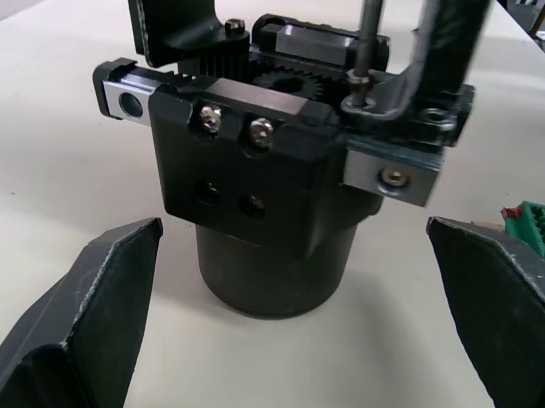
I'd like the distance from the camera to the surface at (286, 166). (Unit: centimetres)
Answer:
7.2 cm
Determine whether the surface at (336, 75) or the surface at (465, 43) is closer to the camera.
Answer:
the surface at (465, 43)
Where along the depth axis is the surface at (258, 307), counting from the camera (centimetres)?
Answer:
10.9 cm
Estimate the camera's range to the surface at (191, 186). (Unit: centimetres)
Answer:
8.2 cm
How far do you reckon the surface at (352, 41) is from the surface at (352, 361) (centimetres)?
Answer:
8.1 cm
